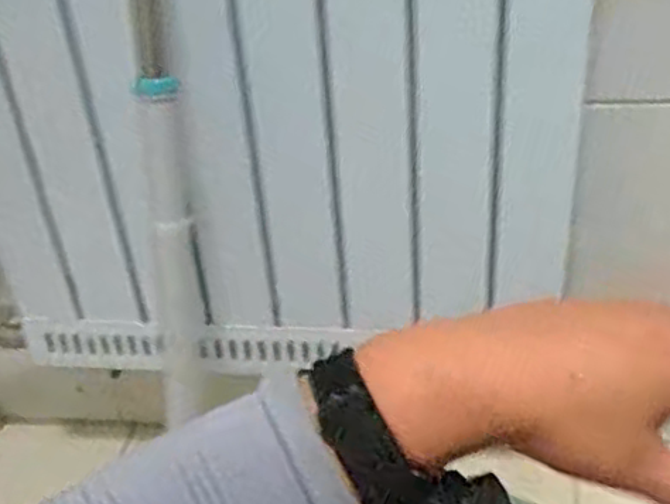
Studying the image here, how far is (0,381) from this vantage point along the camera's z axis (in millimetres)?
1166

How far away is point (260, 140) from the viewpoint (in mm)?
784

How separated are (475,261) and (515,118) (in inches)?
6.29

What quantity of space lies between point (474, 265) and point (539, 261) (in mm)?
67

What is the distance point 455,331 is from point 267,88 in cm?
47.3

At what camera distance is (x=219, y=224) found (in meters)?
0.865

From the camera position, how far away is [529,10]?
0.696m

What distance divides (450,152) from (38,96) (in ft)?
1.294

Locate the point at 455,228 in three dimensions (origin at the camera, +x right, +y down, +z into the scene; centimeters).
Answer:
(12.1, -2.4, 83.5)

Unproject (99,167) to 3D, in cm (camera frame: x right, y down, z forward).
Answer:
(-23.8, -8.6, 86.6)

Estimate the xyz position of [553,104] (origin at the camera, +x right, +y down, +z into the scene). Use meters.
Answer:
(0.194, -0.132, 0.738)

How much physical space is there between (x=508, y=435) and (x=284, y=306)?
0.592 metres

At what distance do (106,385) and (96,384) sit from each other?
0.045 ft

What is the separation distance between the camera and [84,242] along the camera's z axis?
0.922 meters

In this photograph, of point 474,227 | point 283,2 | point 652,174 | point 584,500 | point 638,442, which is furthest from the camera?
point 584,500

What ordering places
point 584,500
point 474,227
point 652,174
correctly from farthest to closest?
point 584,500 > point 652,174 > point 474,227

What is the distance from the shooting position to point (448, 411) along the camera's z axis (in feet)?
1.056

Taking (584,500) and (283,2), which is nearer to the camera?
(283,2)

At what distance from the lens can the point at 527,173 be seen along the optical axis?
0.780m

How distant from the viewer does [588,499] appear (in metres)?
1.031

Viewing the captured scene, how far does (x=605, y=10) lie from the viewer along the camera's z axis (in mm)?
763

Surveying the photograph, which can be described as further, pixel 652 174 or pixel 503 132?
pixel 652 174

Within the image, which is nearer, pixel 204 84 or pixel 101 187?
pixel 204 84
